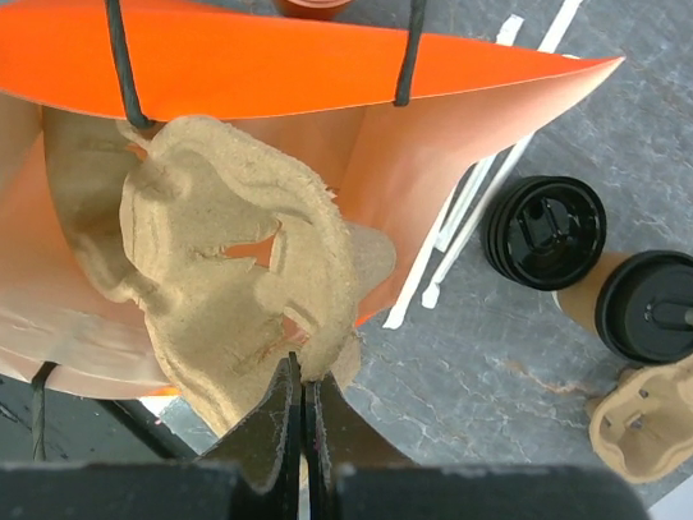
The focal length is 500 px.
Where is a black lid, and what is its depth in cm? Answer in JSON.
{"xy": [660, 312], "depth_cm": 35.8}
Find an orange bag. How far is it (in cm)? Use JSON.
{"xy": [307, 87], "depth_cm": 15.6}
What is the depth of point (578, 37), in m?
0.41
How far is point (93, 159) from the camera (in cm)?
21.5
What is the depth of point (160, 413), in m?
0.45
